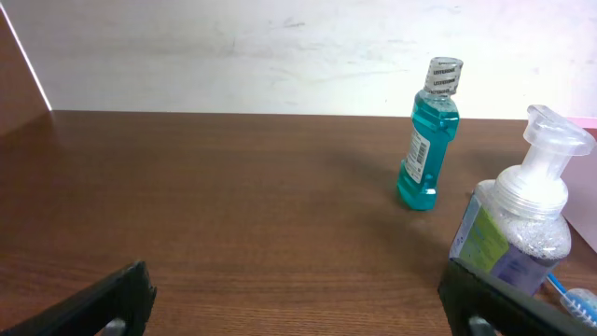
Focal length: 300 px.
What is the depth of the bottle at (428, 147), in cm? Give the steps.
True size ~ 17.6 cm
Edge pixels: (416, 209), (447, 57)
Size in the image = sqrt((447 - 416)**2 + (209 - 57)**2) = 155 px
Depth = focal length * true size / size in the image = 300 * 17.6 / 155 = 34.1 cm
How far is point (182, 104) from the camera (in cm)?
63.4
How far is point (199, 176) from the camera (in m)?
0.443
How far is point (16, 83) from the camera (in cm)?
58.1
